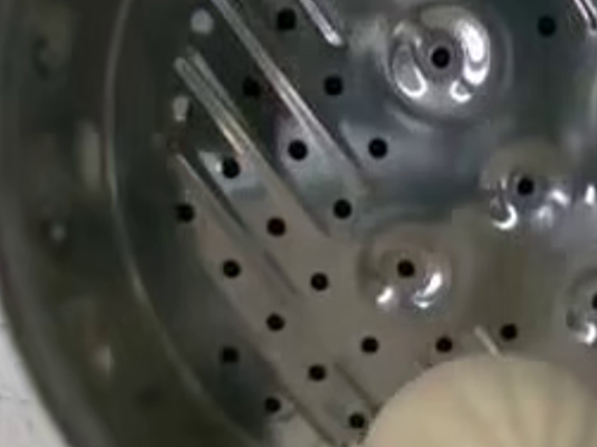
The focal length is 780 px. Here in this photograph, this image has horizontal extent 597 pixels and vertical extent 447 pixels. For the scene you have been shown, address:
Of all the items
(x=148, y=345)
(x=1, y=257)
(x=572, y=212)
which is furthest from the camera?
(x=148, y=345)

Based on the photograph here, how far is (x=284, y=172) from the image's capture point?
0.919ft

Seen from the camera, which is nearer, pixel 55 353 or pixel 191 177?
pixel 55 353

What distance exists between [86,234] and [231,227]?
0.047 metres

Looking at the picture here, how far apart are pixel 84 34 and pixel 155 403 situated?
120mm

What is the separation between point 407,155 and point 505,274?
0.180 ft

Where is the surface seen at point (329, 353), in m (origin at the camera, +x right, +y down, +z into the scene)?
(0.012, 0.049, 0.293)

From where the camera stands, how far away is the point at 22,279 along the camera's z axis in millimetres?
226

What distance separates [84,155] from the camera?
26.8 cm

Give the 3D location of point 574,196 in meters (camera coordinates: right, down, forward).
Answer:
(0.096, -0.010, 0.262)

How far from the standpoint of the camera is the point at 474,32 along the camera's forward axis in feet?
0.844

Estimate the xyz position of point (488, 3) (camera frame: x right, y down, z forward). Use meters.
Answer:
(0.062, -0.071, 0.254)

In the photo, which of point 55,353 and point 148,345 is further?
point 148,345

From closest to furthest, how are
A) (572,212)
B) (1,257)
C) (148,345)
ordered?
(1,257) → (572,212) → (148,345)

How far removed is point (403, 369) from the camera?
0.288 meters

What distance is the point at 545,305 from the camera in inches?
10.71

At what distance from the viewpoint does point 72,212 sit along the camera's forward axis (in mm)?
263

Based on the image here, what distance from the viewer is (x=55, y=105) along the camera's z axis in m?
0.249

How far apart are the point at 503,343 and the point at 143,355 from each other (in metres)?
0.128

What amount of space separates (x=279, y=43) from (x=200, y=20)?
26 mm

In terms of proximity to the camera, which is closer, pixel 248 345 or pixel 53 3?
pixel 53 3

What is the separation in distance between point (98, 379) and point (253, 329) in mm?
63

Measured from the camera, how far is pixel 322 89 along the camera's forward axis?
0.890ft
